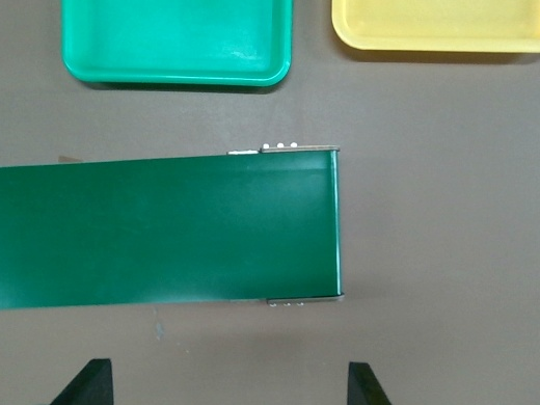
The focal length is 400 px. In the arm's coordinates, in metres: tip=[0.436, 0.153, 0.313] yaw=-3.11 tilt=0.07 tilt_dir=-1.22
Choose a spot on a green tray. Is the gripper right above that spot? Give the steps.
Green tray: at (223, 226)
Spot straight below the gripper: (252, 271)
Gap right in the image ≈ -0.029 m
Gap up in the image ≈ 0.046 m
Image right, in the arm's axes = (cos(yaw), sin(yaw)) = (cos(-3.11), sin(-3.11)) = (-1.000, -0.032)
Image up, in the arm's axes = (-sin(yaw), cos(yaw)) = (0.032, -1.000)
Move = gap right × image right + gap up × image up = -0.029 × (-1.000, -0.032) + 0.046 × (0.032, -1.000) = (0.030, -0.045) m
Target = tip + move = (0.436, 0.153) + (0.030, -0.045) = (0.466, 0.108) m
Length of the move = √(0.030² + (-0.045)²) = 0.054 m
Lined up (within 0.02 m)? 0.054 ≥ 0.02, so no
